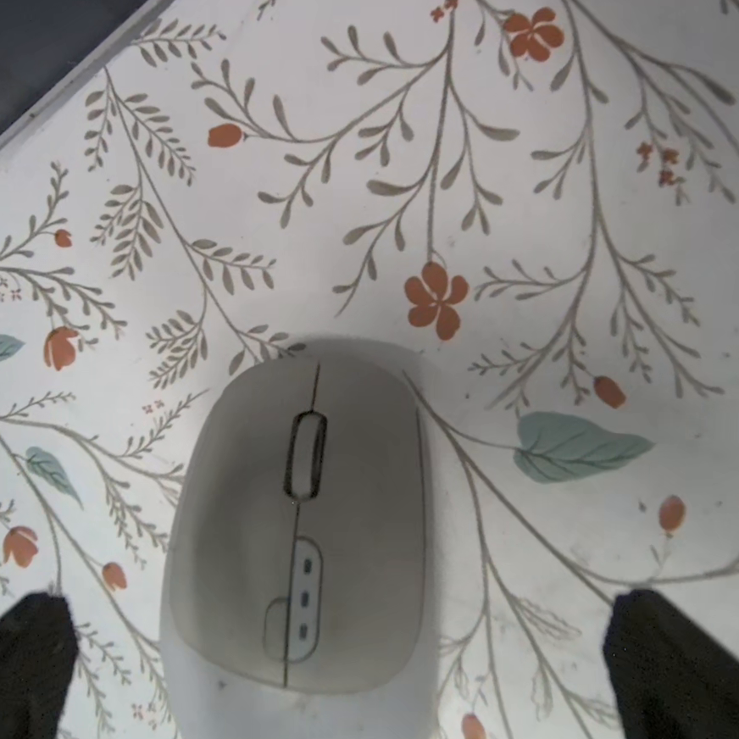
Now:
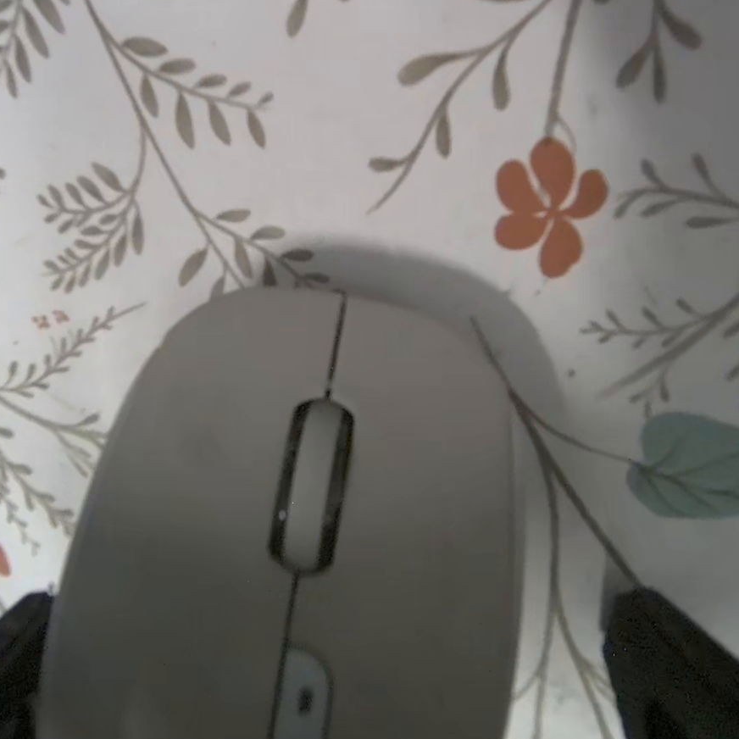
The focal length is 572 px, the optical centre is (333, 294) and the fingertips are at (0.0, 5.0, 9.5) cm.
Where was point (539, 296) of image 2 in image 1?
[440, 351]
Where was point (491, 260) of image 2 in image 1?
[409, 334]
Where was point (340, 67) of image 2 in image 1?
[311, 240]
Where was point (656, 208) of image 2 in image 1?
[497, 292]
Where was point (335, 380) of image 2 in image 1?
[316, 402]
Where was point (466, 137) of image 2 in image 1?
[384, 268]
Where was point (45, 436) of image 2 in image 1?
[149, 483]
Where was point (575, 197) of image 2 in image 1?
[450, 292]
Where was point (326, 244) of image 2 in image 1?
[313, 339]
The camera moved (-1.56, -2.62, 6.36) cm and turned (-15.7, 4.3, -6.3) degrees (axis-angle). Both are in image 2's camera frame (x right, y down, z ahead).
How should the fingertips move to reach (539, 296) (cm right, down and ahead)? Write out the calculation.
In image 1: (440, 351)
Lens distortion: small
With the camera's turn undone = (440, 351) rotated by (15.7, -4.3, 6.3) degrees = (398, 203)
Parallax in x = 398 - 539 = -141 px
Pixels from centre = 398 - 333 = 65 px
Depth = (focal length * move right - pixels from centre * move ahead) / parallax = (572 * (-1.56) - 65 * 6.36) / (-141) = (-892.32 - 413.4) / (-141) = -1305.72 / (-141) = 9.3 cm
Right of the camera = (x - centre x) * depth / focal length = (539 - 333) * 9.3 / 572 = 3.3 cm
Down from the camera = (y - centre y) * depth / focal length = (296 - 294) * 9.3 / 572 = 0.0 cm
From the fingertips = (right, down, depth) - fingertips = (3.3, 0.0, 9.3) - (0.0, 5.0, 9.5) = (3.3, -5.0, -0.2) cm
Would closing now pinch that exact spot? no
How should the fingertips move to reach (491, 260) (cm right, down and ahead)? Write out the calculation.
In image 1: (409, 334)
Lens distortion: small
With the camera's turn undone = (409, 334) rotated by (15.7, -4.3, 6.3) degrees = (370, 182)
Parallax in x = 370 - 491 = -121 px
Pixels from centre = 370 - 333 = 37 px
Depth = (focal length * move right - pixels from centre * move ahead) / parallax = (572 * (-1.56) - 37 * 6.36) / (-121) = (-892.32 - 235.32) / (-121) = -1127.64 / (-121) = 9.3 cm
Right of the camera = (x - centre x) * depth / focal length = (491 - 333) * 9.3 / 572 = 2.6 cm
Down from the camera = (y - centre y) * depth / focal length = (260 - 294) * 9.3 / 572 = -0.6 cm
From the fingertips = (right, down, depth) - fingertips = (2.6, -0.6, 9.3) - (0.0, 5.0, 9.5) = (2.6, -5.6, -0.2) cm
Would closing now pinch that exact spot? no
